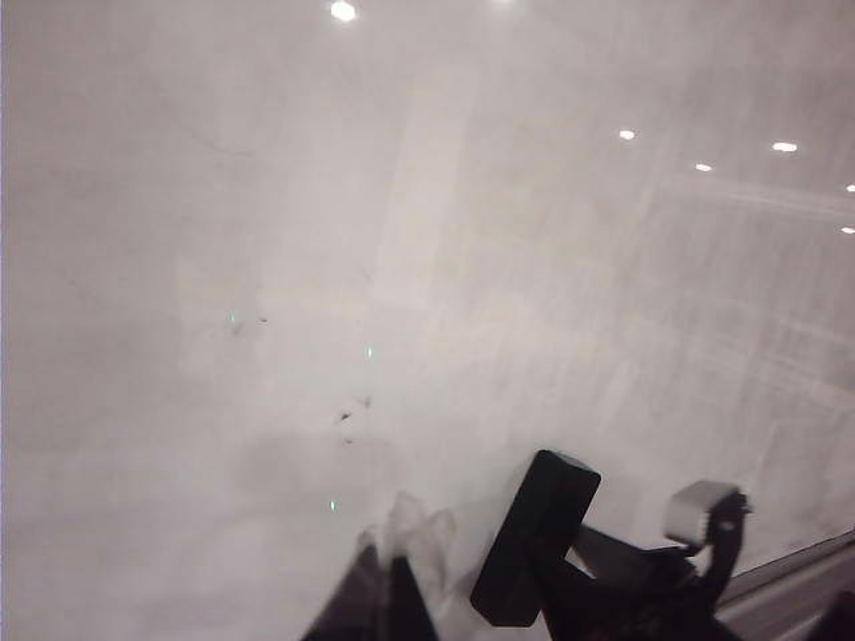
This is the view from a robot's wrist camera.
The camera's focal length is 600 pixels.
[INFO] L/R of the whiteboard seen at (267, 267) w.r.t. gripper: Left
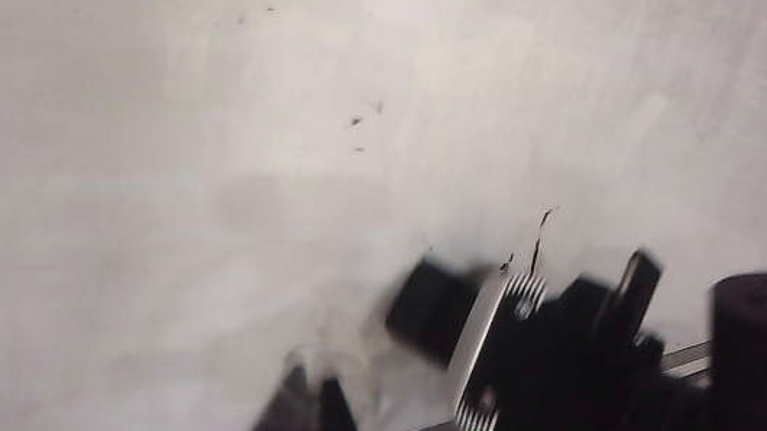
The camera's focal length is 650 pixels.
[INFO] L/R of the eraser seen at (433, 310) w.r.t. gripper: Right
